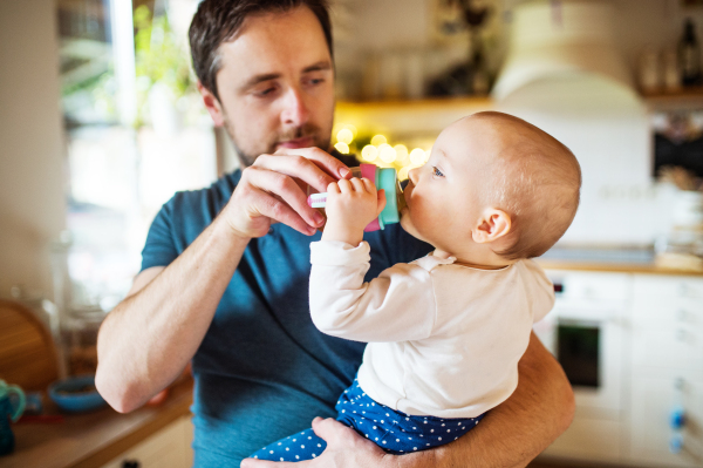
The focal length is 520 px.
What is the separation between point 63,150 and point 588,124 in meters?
3.21

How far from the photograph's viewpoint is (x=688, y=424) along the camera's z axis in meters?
2.88

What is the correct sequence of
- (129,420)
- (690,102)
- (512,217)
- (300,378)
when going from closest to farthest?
(512,217), (300,378), (129,420), (690,102)

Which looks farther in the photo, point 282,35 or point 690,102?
point 690,102

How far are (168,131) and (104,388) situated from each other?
1828mm

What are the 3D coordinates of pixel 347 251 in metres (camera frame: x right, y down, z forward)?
(-0.01, 0.03, 0.74)

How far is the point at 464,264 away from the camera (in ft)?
2.94

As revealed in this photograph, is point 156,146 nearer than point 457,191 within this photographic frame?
No

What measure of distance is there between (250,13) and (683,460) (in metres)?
3.26

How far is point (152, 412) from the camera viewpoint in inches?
61.2

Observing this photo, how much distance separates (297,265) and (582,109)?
3171mm

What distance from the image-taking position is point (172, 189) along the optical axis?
9.85 ft

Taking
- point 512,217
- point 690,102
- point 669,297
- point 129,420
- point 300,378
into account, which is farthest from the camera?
point 690,102

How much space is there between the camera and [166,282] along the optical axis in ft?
3.23

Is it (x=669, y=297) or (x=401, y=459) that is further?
(x=669, y=297)

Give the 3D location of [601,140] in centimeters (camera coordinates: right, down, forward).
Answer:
(173, -65, 356)

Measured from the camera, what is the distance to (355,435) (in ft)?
2.86

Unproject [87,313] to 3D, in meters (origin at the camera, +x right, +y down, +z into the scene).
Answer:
(-0.88, 0.27, 1.72)

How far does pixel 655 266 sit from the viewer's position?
2916 mm

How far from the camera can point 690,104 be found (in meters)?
3.40

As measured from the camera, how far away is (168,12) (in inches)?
108

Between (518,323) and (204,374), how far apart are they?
0.68m

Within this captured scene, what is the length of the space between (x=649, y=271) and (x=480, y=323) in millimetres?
2489
